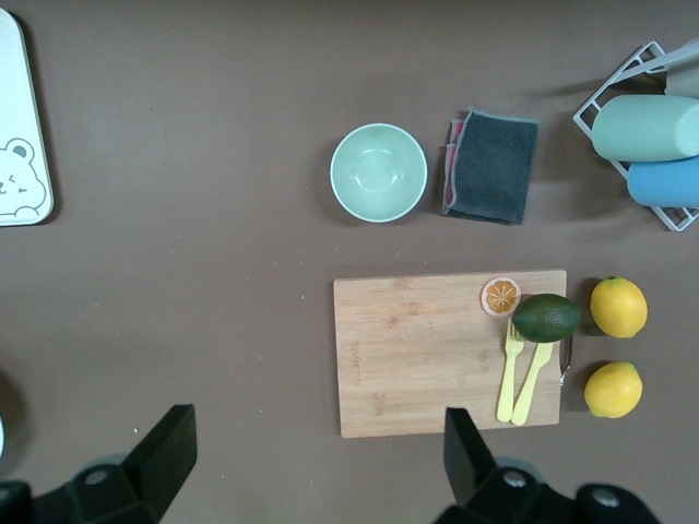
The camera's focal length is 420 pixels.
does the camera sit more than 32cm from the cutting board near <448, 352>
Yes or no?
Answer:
Yes.
